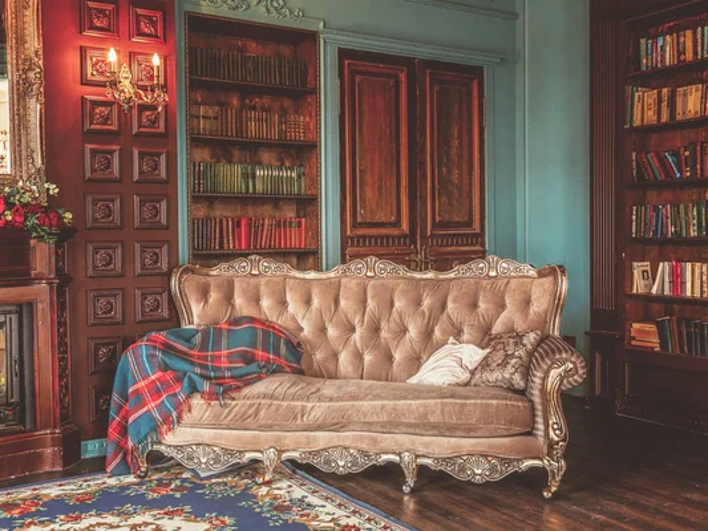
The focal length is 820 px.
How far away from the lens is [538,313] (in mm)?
4393

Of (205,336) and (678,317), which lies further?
(678,317)

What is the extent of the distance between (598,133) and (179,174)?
2828mm

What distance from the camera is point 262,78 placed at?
5506mm

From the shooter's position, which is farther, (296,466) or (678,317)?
(678,317)

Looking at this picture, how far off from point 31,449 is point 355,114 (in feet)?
10.1

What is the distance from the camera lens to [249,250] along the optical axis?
544cm

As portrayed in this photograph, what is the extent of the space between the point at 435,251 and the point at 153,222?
2277 millimetres

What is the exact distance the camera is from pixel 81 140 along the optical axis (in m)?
4.61

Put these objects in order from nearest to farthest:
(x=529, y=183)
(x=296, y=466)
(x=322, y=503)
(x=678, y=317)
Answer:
1. (x=322, y=503)
2. (x=296, y=466)
3. (x=678, y=317)
4. (x=529, y=183)

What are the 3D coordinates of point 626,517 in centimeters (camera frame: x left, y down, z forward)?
(-115, 106, 347)

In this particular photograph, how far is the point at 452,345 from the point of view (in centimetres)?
438

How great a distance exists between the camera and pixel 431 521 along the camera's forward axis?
3454mm

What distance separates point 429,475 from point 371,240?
2.23 m

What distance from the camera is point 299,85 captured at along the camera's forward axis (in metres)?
5.66

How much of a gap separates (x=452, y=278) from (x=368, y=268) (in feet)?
1.57

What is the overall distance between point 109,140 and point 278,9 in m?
1.56

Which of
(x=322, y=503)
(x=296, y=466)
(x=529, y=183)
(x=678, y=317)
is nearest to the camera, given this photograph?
(x=322, y=503)

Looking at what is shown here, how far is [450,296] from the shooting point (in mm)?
4583

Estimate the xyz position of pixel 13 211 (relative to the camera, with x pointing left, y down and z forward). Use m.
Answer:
(1.73, -0.27, 4.18)

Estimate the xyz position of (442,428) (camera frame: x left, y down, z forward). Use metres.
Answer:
(-0.41, 0.74, 3.77)

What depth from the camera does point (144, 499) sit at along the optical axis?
12.3ft

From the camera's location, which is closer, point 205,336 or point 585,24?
point 205,336
